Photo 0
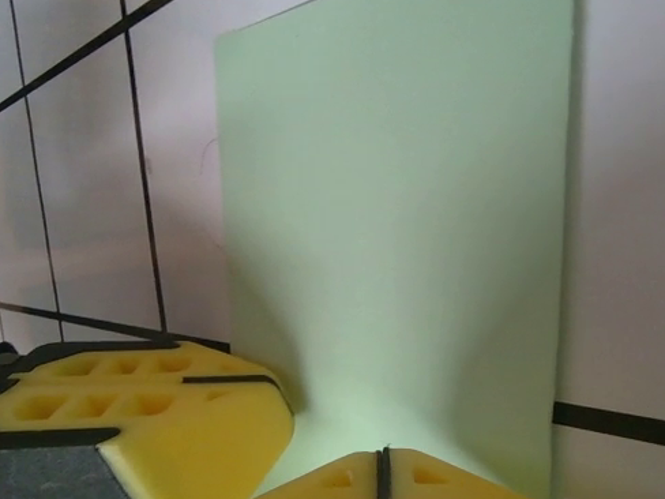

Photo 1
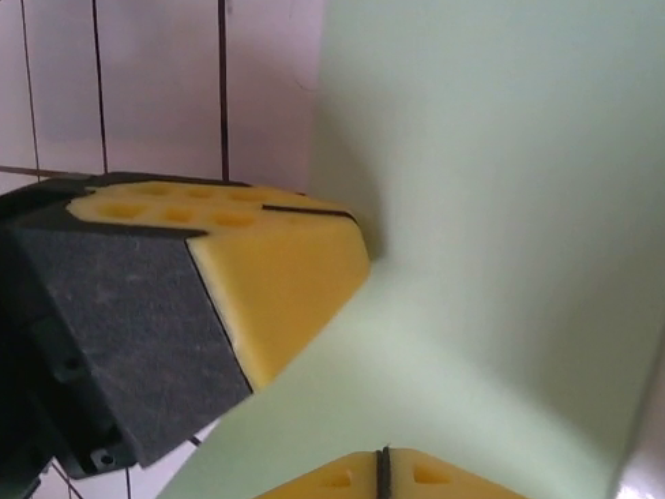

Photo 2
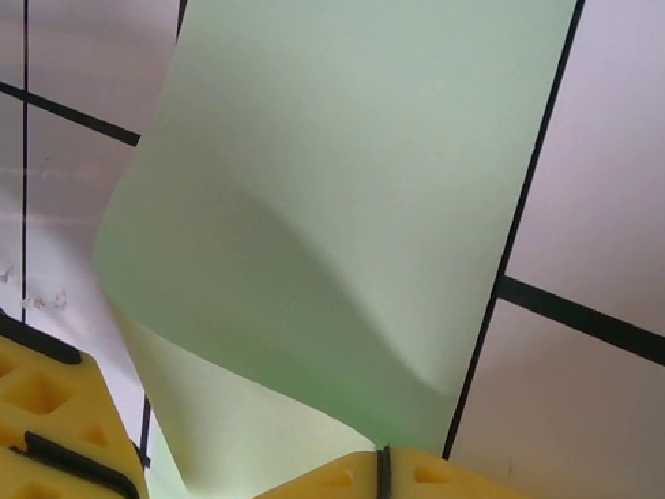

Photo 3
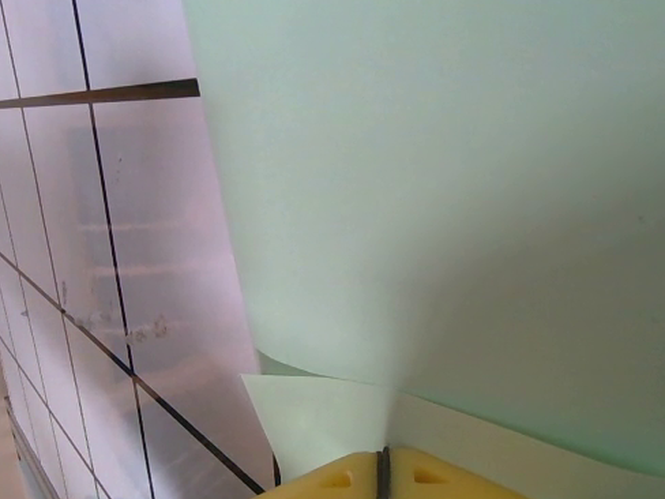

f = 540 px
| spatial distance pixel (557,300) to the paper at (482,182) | 0.7 in |
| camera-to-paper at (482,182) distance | 2.7 in |
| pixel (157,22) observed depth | 5.3 in |
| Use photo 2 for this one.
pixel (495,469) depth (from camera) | 3.6 in |
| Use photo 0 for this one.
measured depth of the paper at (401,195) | 4.2 in |
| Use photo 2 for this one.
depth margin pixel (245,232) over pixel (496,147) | 1.8 in |
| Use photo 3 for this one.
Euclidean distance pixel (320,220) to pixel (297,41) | 1.2 in |
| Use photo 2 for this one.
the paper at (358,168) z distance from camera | 4.3 in |
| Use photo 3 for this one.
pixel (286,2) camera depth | 3.7 in |
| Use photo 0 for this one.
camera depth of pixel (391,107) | 4.1 in |
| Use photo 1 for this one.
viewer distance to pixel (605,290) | 3.7 in |
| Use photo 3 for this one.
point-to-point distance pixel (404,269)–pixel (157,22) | 3.7 in |
